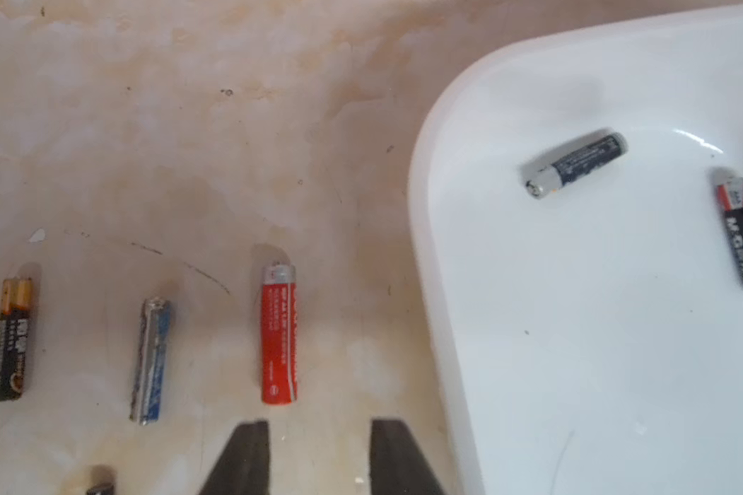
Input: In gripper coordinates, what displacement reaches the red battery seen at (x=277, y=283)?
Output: 0.5 inches to the left, then 1.2 inches down, then 3.3 inches forward
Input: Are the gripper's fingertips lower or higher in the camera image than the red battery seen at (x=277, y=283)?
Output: lower
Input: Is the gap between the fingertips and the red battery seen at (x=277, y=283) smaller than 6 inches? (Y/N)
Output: Y
